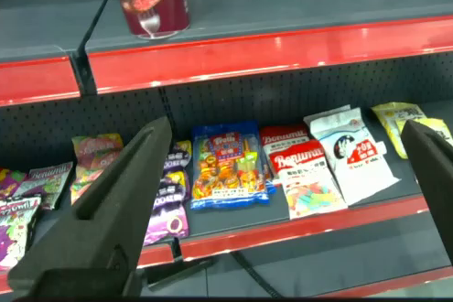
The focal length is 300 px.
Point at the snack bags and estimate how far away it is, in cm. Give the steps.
Pixel: (230, 159)
Edge pixels: (193, 167), (265, 164)
Size in pixels = √((265 − 193)² + (167 − 164)²) = 72 px
True size ≈ 16.3 cm
Distance from the camera = focal length × true size / size in pixels = 300 × 16.3 / 72 = 67.9 cm
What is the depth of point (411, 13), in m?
0.332
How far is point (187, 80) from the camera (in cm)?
31.5
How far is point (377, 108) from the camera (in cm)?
83.2
